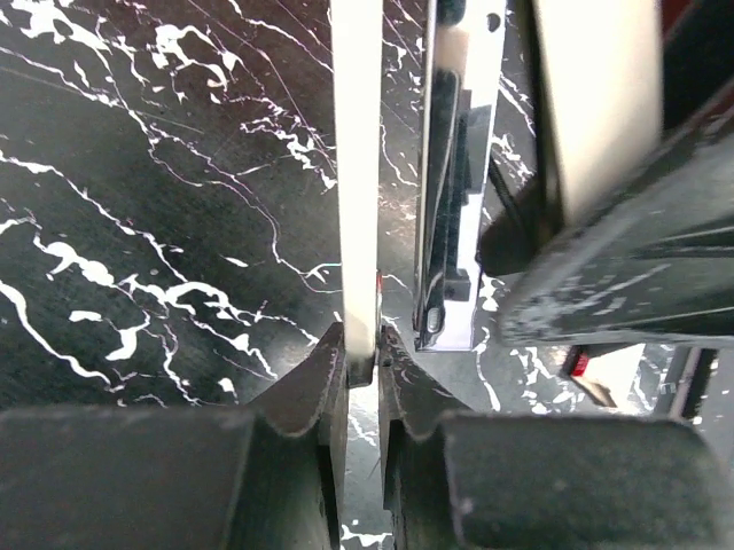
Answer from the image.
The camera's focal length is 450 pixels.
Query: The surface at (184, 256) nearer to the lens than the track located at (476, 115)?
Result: nope
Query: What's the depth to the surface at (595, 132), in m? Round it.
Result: 0.09 meters
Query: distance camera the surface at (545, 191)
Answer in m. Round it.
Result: 0.11 meters
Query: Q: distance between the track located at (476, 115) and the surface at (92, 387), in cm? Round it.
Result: 19 centimeters
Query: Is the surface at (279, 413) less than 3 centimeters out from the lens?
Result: nope
